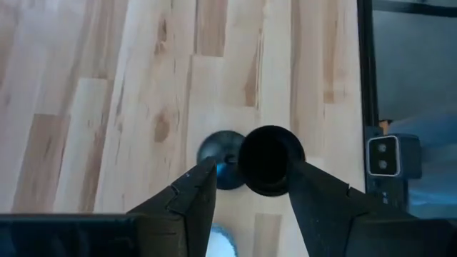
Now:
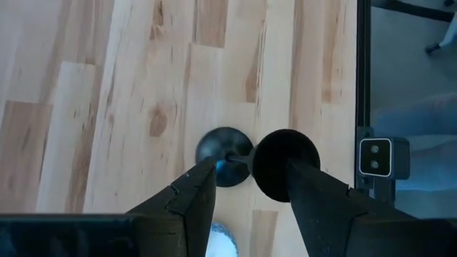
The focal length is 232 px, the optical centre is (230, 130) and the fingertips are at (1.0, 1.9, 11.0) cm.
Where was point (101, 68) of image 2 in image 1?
[112, 82]
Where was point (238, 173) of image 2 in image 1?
[238, 176]
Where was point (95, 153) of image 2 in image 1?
[105, 159]
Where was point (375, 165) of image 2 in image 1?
[384, 165]
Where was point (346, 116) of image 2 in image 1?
[352, 117]
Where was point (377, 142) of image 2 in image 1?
[384, 140]
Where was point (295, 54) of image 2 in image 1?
[294, 58]
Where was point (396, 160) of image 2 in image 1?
[404, 157]
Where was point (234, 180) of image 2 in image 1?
[235, 182]
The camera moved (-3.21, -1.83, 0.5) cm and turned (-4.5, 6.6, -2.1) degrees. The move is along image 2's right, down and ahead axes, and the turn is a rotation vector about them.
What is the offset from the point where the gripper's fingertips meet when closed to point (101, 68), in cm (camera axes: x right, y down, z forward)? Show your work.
In image 1: (112, 82)
Lens distortion: small
Without the rotation = (112, 82) rotated by (4.5, -6.6, 2.1) degrees = (75, 53)
Shift in x = 75 - 101 = -26 px
Pixels from centre = 75 - 230 = -155 px
Depth = (focal length × move right - pixels from centre × move ahead) / shift = (232 × (-3.21) - (-155) × 0.5) / (-26) = (-744.72 - (-77.5)) / (-26) = -667.22 / (-26) = 25.7 cm
Right of the camera ≈ -14.5 cm
Down from the camera ≈ -6.9 cm
Offset = (right, down, depth) - fingertips = (-14.5, -6.9, 25.7) - (1.0, 1.9, 11.0) = (-15.5, -8.8, 14.7) cm
If I closed now, would that point be between the fingertips? no
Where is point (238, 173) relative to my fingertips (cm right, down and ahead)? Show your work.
In image 1: (238, 176)
Lens distortion: small
Without the rotation = (238, 176) rotated by (4.5, -6.6, 2.1) degrees = (210, 157)
Shift in x = 210 - 238 = -28 px
Pixels from centre = 210 - 230 = -20 px
Depth = (focal length × move right - pixels from centre × move ahead) / shift = (232 × (-3.21) - (-20) × 0.5) / (-28) = (-744.72 - (-10)) / (-28) = -734.72 / (-28) = 26.2 cm
Right of the camera = (x - centre x) × depth / focal length = (238 - 230) × 26.2 / 232 = 0.9 cm
Down from the camera = (y - centre y) × depth / focal length = (173 - 130) × 26.2 / 232 = 4.9 cm
Offset = (right, down, depth) - fingertips = (0.9, 4.9, 26.2) - (1.0, 1.9, 11.0) = (-0.1, 3.0, 15.2) cm
If I closed now, would that point be between the fingertips? no
